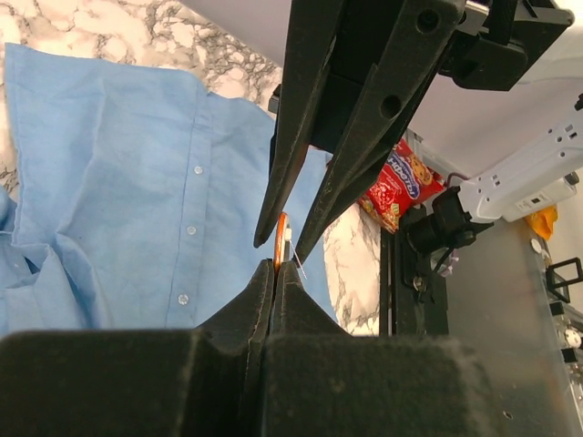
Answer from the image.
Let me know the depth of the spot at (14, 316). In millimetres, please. around 253mm
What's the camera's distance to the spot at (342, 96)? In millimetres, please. around 175mm
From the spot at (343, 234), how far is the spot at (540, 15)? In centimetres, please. around 44.5cm
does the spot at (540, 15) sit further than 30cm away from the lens no
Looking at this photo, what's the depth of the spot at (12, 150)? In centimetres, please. around 36.7cm
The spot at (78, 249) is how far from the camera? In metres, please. around 0.303m
